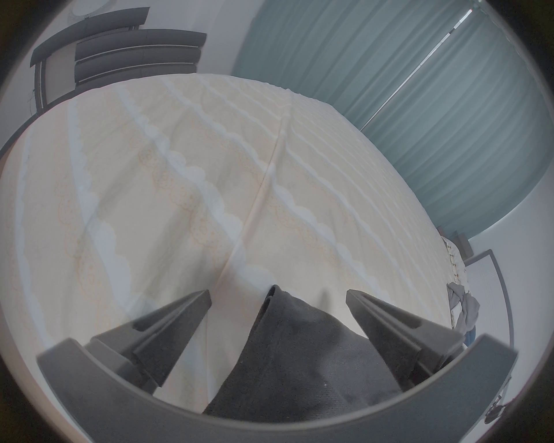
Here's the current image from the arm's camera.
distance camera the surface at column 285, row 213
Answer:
13.5 cm.
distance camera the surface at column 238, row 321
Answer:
7.6 cm.
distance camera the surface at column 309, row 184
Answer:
17.8 cm.
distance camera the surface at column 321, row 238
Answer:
14.1 cm.
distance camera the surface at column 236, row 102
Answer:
21.9 cm.
